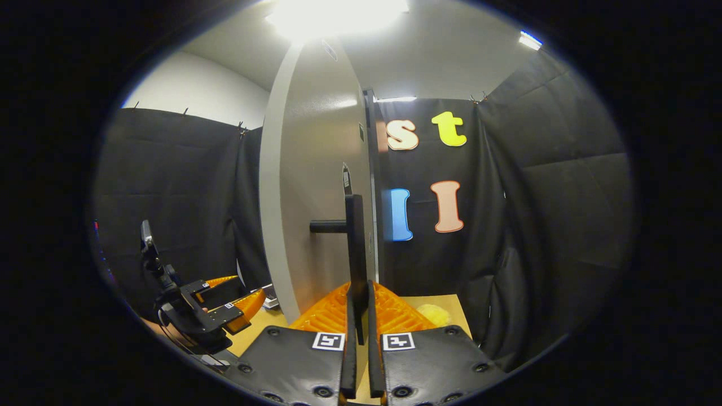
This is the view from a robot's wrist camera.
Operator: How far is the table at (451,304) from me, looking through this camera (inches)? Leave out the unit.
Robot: 25.5
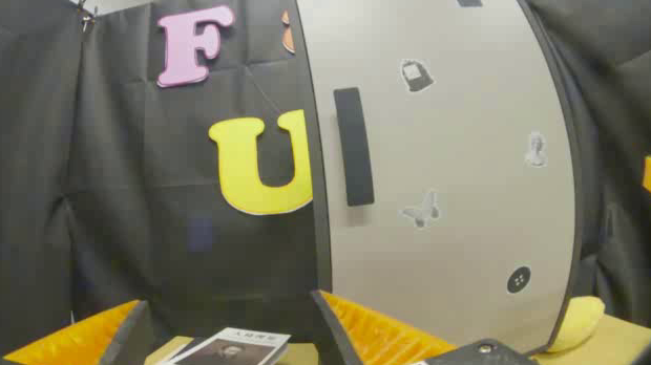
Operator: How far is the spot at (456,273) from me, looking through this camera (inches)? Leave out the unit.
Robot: 15.1
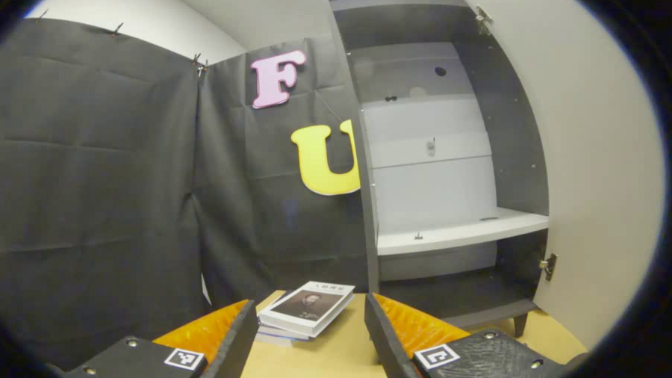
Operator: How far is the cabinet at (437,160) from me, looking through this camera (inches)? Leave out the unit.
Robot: 25.5
